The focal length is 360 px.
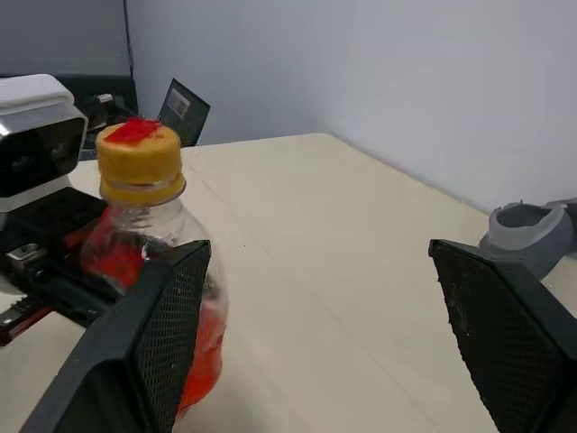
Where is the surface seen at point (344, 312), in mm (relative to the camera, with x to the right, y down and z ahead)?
(62, 99, 378)

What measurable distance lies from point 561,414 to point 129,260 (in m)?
0.13

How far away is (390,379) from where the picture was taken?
31.4 cm

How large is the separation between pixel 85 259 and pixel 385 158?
72.1cm

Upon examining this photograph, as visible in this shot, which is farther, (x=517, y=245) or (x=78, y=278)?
(x=517, y=245)

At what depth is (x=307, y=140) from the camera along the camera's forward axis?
854 mm

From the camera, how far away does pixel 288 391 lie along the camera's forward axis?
0.29 metres

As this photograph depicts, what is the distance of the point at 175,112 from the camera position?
964 mm

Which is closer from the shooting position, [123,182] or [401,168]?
[123,182]

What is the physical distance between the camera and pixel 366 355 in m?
0.33

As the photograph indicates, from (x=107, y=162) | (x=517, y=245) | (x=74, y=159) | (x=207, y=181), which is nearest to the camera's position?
(x=107, y=162)

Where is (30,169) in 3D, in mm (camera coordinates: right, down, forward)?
(-113, -22, 156)

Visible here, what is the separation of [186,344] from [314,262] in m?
0.37

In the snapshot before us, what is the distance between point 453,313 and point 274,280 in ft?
1.07

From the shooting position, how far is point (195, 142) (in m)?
0.87

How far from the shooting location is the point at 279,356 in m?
0.32

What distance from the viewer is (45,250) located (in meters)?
0.16

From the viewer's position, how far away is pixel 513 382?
67mm

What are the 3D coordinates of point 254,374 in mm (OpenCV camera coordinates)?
(-27, 132, 302)

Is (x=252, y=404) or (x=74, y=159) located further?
(x=252, y=404)

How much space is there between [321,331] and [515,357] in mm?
297

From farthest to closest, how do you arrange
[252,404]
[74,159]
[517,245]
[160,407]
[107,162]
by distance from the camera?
[517,245] → [252,404] → [74,159] → [107,162] → [160,407]

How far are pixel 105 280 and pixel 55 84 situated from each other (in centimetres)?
9.2
